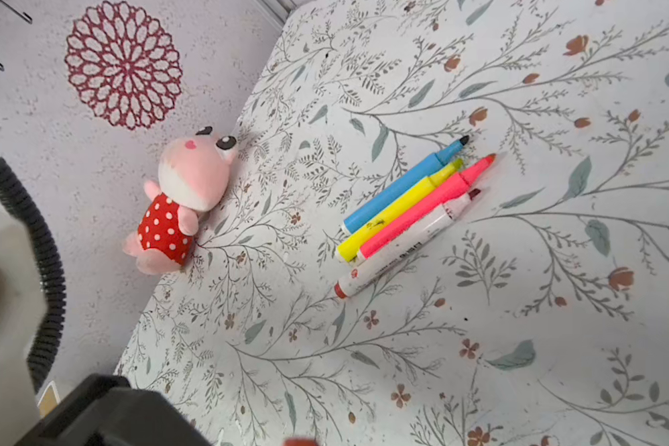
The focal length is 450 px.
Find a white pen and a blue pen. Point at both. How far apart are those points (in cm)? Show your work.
White pen: pixel (367, 269), depth ≈ 35.2 cm
Blue pen: pixel (443, 157), depth ≈ 34.7 cm
Gap in the image plane ≈ 10.0 cm
Depth gap = 35.2 - 34.7 = 0.5 cm
Straight-line distance = √(gap in the image plane² + depth gap²) = √(10.0² + 0.5²) = 10.0 cm
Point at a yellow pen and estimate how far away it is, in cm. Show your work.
Pixel: (420, 190)
Edge pixels: (340, 257), (456, 159)
Size in pixels = √((456 - 340)² + (257 - 159)²) = 152 px
Physical size ≈ 11.7 cm
Distance from the camera = focal length × physical size / size in pixels = 450 × 11.7 / 152 = 34.6 cm
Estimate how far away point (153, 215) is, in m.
0.603
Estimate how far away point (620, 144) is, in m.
0.264
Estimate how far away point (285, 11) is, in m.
0.787
